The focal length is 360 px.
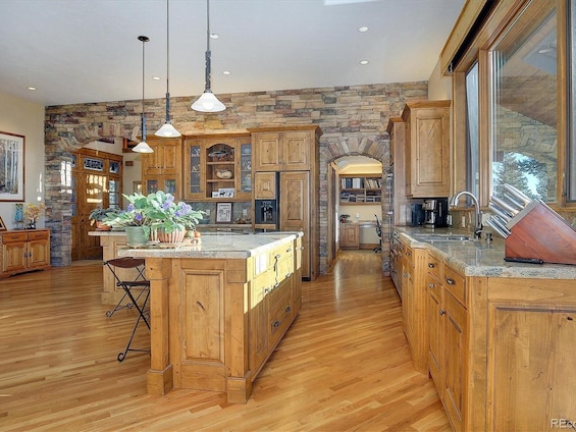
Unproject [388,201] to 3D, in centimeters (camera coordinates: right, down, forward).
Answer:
(170, -25, 609)

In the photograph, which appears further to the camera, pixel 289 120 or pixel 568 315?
pixel 289 120

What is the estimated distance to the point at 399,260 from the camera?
410 cm

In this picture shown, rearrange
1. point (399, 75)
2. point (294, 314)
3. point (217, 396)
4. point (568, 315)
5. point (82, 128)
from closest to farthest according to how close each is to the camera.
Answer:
point (568, 315)
point (217, 396)
point (294, 314)
point (399, 75)
point (82, 128)

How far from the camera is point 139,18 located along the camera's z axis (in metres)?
4.02

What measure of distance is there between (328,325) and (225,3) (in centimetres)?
340

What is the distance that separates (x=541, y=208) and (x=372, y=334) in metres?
2.13

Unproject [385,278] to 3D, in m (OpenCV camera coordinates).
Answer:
(1.59, 1.02, 5.89)

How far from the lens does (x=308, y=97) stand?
6.40m

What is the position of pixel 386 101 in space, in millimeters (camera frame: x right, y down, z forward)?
(1684, -1952, 6156)

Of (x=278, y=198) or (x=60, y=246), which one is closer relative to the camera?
(x=278, y=198)

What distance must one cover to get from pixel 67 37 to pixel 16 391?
4067 mm

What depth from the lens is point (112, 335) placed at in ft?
10.8

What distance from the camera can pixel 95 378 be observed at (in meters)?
2.46

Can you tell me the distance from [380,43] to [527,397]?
14.3 feet

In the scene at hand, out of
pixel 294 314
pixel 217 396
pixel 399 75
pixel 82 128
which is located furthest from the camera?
pixel 82 128

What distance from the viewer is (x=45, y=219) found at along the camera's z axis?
7.39 m

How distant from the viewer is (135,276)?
423 centimetres

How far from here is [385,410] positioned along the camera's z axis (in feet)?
6.65

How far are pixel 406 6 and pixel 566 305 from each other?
350 centimetres

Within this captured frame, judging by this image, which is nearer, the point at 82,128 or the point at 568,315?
the point at 568,315

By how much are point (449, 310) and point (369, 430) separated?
74cm

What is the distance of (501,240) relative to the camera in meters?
2.50
